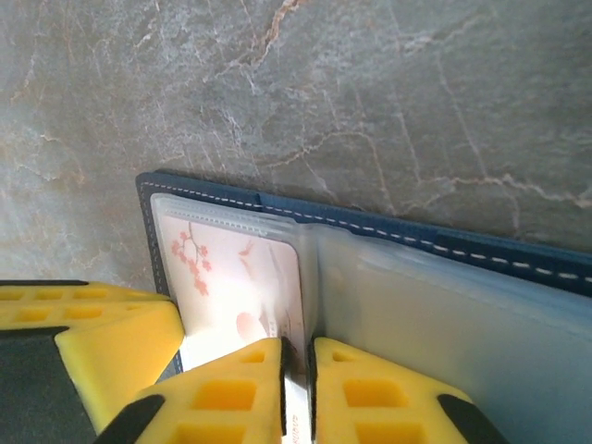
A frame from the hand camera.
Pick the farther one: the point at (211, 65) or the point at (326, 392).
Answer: The point at (211, 65)
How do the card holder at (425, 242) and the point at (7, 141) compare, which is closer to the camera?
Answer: The card holder at (425, 242)
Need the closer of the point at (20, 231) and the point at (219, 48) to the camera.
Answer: The point at (219, 48)
